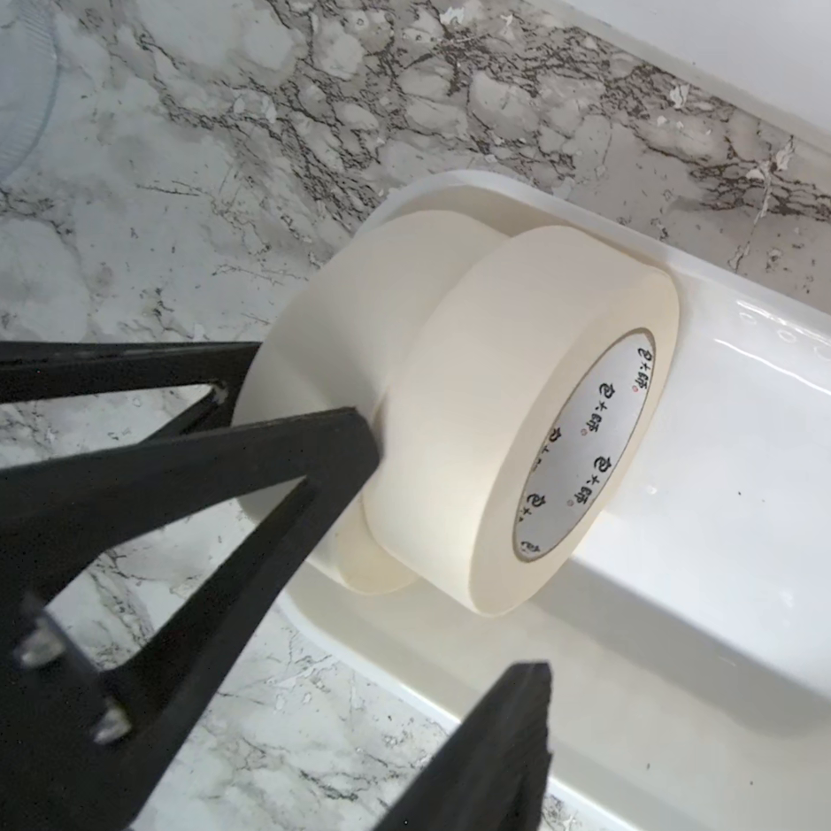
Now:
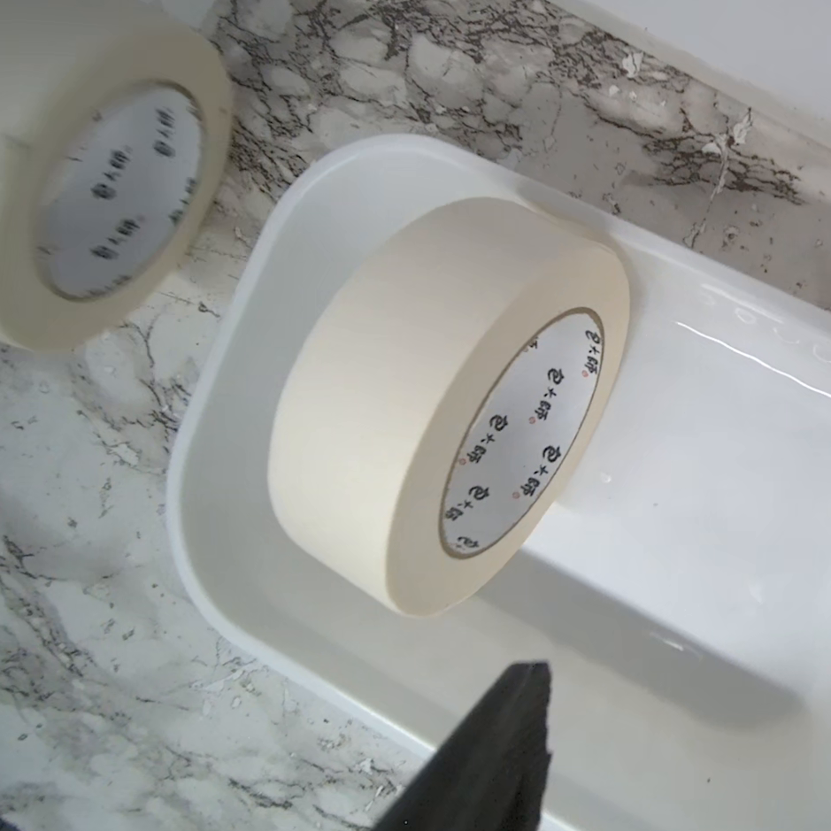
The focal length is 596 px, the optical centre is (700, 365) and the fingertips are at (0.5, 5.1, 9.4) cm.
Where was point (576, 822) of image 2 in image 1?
[633, 821]
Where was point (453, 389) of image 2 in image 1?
[537, 405]
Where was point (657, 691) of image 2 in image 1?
[700, 697]
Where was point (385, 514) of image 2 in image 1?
[473, 519]
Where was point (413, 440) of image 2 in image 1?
[502, 451]
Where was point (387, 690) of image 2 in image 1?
[453, 689]
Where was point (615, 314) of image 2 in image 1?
[666, 333]
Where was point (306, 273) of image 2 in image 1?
[383, 296]
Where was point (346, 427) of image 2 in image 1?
[439, 440]
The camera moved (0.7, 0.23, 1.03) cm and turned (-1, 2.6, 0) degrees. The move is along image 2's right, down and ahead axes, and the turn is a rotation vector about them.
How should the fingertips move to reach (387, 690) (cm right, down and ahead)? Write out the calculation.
Match in image 1: (453, 689)
Lens distortion: small
Corrected for the turn = (453, 689) rotated by (1, -2.6, 0) degrees = (423, 682)
Shift in x = 423 - 387 = 36 px
Pixels from centre = 423 - 700 = -277 px
Depth = (focal length * move right - pixels from centre * move ahead) / shift = (596 * 0.7 - (-277) * 1.03) / 36 = (417.2 - (-285.31)) / 36 = 702.51 / 36 = 19.5 cm
Right of the camera ~ -10.3 cm
Down from the camera ~ 10.0 cm
Offset = (right, down, depth) - fingertips = (-10.3, 10.0, 19.5) - (0.5, 5.1, 9.4) = (-10.8, 4.9, 10.1) cm
Between the fingers? no
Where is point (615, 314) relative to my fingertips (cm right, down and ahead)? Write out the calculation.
Match in image 1: (666, 333)
Lens distortion: small
Corrected for the turn = (666, 333) rotated by (1, -2.6, 0) degrees = (639, 322)
Shift in x = 639 - 615 = 24 px
Pixels from centre = 639 - 700 = -61 px
Depth = (focal length * move right - pixels from centre * move ahead) / shift = (596 * 0.7 - (-61) * 1.03) / 24 = (417.2 - (-62.83)) / 24 = 480.03 / 24 = 20.0 cm
Right of the camera = (x - centre x) * depth / focal length = (615 - 700) * 20.0 / 596 = -2.9 cm
Down from the camera = (y - centre y) * depth / focal length = (314 - 365) * 20.0 / 596 = -1.7 cm
Offset = (right, down, depth) - fingertips = (-2.9, -1.7, 20.0) - (0.5, 5.1, 9.4) = (-3.4, -6.8, 10.6) cm
Between the fingers? no
